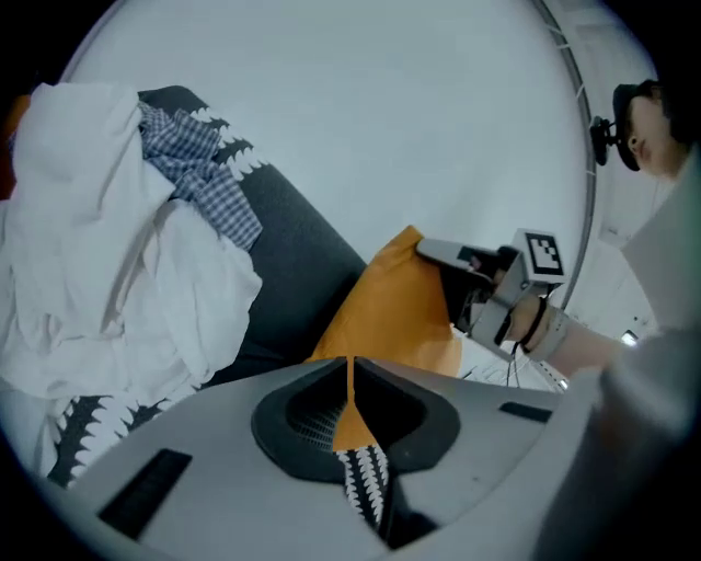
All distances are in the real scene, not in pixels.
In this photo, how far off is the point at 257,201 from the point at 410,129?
1.207 feet

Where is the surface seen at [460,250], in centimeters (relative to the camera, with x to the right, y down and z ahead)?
(12.4, -3.0, 16.6)

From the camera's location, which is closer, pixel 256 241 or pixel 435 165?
pixel 256 241

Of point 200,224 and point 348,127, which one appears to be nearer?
point 200,224

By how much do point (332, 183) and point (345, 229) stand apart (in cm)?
10.6

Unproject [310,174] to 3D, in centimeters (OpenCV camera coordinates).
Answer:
(-8.3, -21.2, 30.5)

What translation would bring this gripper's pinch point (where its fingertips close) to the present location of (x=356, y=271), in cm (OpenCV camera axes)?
(0.5, -6.6, 26.3)

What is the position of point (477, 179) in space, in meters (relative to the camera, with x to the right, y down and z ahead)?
(0.382, -0.296, 0.384)

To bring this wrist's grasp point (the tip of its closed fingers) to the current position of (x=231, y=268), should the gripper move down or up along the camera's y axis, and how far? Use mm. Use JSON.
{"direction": "up", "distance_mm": 64}

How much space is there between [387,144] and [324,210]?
209 millimetres

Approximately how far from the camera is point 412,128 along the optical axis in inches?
11.64

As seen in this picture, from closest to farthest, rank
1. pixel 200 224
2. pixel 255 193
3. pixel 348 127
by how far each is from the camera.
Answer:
pixel 200 224
pixel 255 193
pixel 348 127

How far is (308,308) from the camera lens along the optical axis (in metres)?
0.317

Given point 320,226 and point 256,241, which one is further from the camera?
point 320,226

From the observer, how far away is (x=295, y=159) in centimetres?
28.4

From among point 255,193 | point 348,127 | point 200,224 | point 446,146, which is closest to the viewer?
point 200,224

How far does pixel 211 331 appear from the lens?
152 mm

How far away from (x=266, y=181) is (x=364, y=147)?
216 mm

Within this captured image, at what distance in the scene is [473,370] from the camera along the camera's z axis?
1066 millimetres

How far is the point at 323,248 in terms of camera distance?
0.315 m

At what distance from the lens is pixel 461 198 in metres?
0.406

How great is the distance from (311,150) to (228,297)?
0.310 m

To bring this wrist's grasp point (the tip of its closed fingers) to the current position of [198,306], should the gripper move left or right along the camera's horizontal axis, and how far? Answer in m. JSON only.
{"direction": "left", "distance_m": 0.169}

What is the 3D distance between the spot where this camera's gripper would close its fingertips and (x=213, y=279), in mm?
179

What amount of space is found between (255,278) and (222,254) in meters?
0.066

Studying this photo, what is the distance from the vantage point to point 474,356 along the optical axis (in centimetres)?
96.6

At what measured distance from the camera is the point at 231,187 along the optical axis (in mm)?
173
